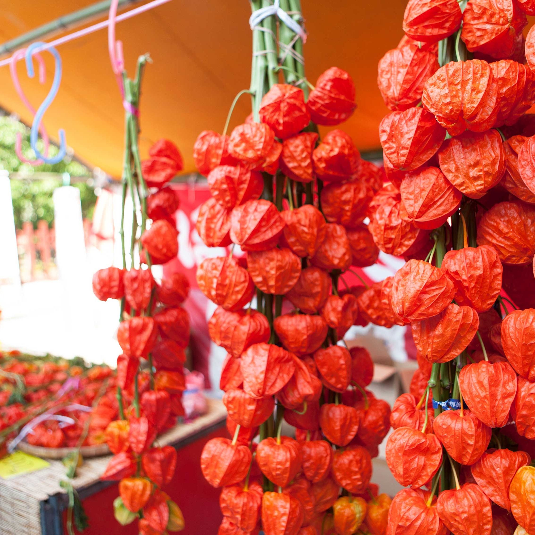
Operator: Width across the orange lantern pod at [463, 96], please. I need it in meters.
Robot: ~0.059 m
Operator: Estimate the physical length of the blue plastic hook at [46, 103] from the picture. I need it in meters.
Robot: ~0.166 m
